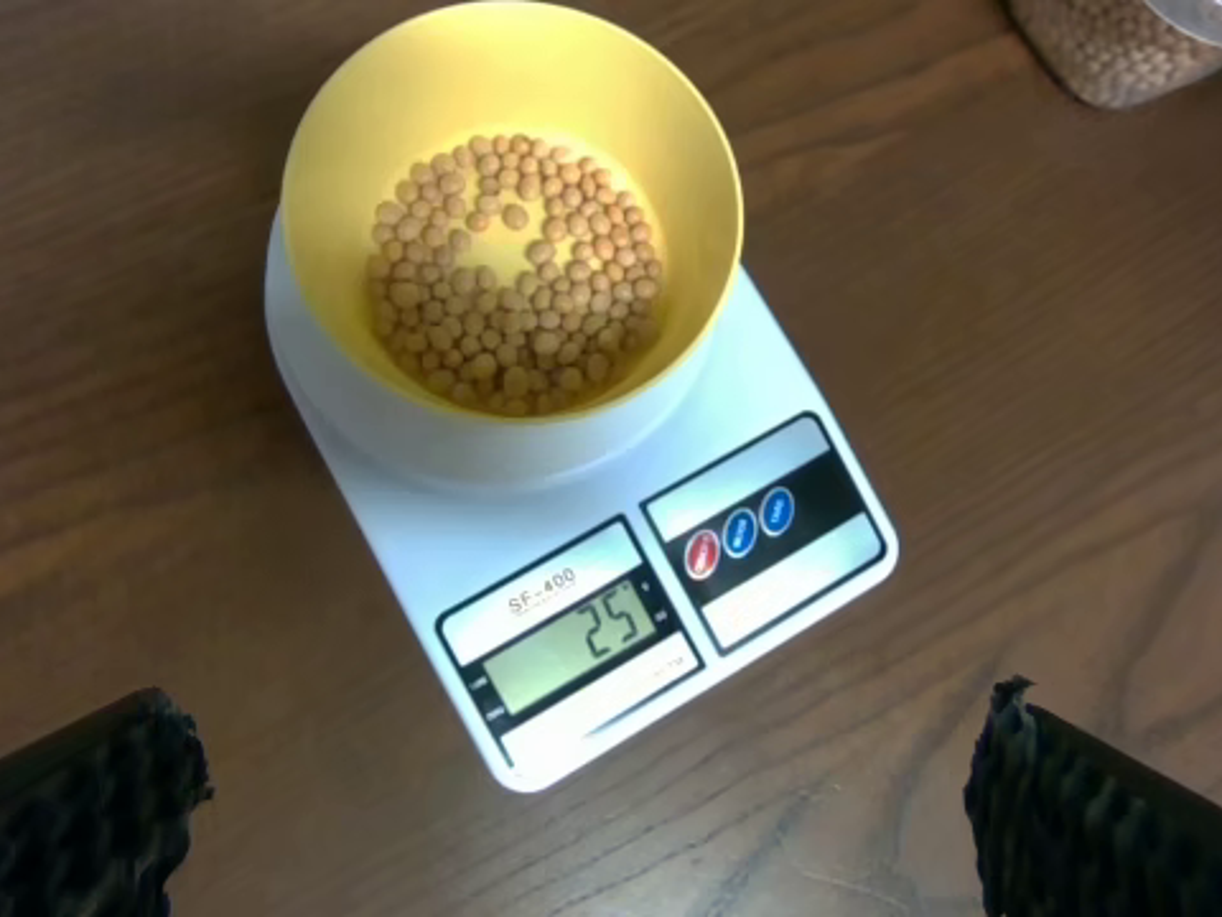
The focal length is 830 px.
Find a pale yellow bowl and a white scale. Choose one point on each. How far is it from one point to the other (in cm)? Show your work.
Pale yellow bowl: at (487, 67), depth ≈ 23.6 cm
White scale: at (594, 589), depth ≈ 25.7 cm
Difference in the image plane ≈ 15.6 cm
Depth difference = 25.7 - 23.6 = 2.1 cm
Total distance = √(difference in the image plane² + depth difference²) = √(15.6² + 2.1²) = 15.7 cm
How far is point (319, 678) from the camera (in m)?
0.263
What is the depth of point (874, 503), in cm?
27.4
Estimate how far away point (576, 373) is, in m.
0.241
